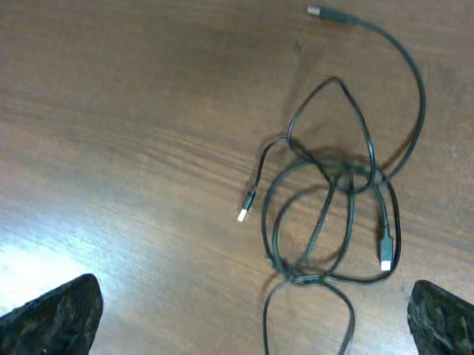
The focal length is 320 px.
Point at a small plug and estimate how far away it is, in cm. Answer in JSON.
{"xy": [386, 241], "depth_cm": 28.6}
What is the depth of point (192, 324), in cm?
33.0
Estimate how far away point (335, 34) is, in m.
0.322
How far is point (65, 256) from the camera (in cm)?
37.7
